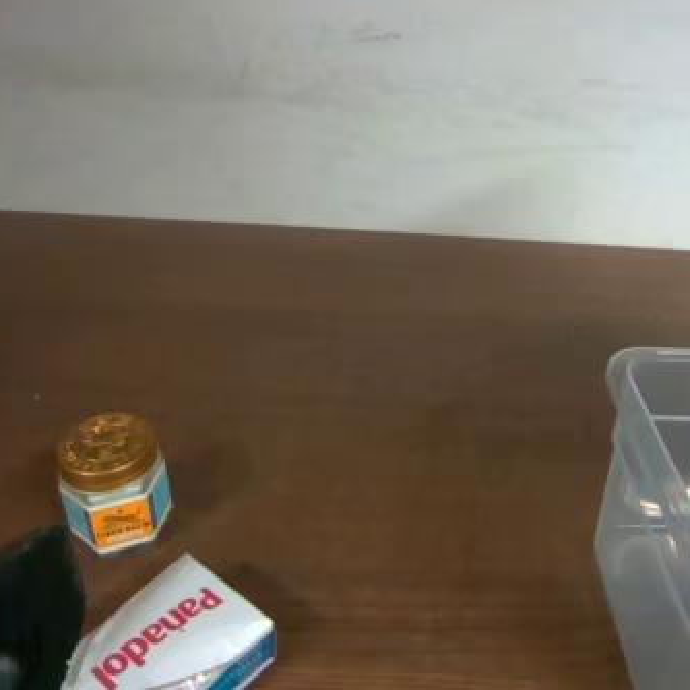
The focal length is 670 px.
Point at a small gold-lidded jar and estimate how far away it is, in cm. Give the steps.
Location: (112, 463)
Opposite edges: (95, 418), (131, 546)
Size in pixels = sqrt((131 - 95)**2 + (546 - 418)**2) = 133 px
Real size ~ 5.7 cm
Depth = focal length * real size / size in pixels = 670 * 5.7 / 133 = 28.7 cm
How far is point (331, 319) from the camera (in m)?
0.484
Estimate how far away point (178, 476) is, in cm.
33.7
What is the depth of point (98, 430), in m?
0.283
